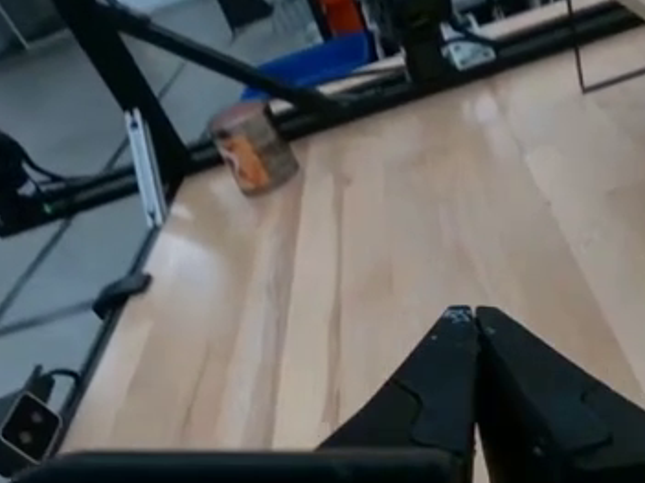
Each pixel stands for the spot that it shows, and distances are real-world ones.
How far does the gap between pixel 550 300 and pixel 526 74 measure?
397 mm

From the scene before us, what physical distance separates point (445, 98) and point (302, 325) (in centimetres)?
38.8

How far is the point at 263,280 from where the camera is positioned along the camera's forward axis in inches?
22.50

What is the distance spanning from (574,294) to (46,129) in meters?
4.624

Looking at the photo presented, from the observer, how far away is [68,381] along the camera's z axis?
572mm

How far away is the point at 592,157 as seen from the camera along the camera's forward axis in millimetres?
512

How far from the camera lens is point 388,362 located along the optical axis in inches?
16.61

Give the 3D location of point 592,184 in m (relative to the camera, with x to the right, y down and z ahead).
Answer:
(0.232, -0.049, 0.481)

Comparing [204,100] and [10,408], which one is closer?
[10,408]

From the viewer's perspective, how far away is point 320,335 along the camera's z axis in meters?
0.476

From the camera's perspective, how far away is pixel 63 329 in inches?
100.38

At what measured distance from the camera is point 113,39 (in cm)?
74.1

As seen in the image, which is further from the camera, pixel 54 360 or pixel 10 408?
pixel 54 360

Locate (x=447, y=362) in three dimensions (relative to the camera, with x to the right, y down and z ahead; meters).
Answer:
(0.017, 0.016, 0.079)

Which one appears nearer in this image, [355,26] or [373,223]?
[373,223]

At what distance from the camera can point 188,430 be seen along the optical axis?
1.487 ft

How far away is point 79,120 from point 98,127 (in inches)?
13.98

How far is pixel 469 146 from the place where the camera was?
2.017 ft

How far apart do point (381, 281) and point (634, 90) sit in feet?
1.116

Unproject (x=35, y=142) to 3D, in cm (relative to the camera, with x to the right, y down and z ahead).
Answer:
(-191.5, -67.7, 433.1)

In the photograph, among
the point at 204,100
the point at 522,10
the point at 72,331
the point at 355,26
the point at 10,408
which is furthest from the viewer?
the point at 204,100

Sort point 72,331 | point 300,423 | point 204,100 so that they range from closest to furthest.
point 300,423 → point 72,331 → point 204,100

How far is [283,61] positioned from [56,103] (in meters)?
2.855
